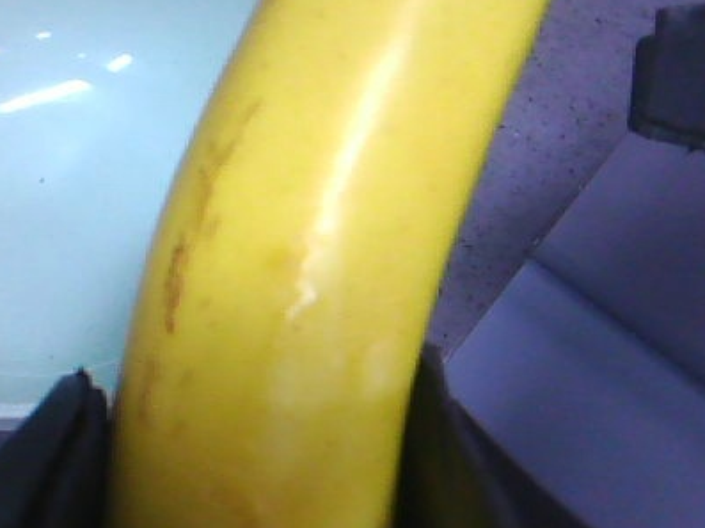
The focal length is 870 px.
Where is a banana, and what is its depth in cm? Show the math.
Pixel: (327, 175)
Edges: (154, 240), (430, 310)
Apparent size = √((430 - 154)² + (310 - 240)²) = 285 px
Actual size ≈ 3.6 cm
Depth = focal length · actual size / apparent size = 870 · 3.6 / 285 = 11.0 cm
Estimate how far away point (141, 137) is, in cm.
33.8
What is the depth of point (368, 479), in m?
0.103
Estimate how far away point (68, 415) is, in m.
0.106
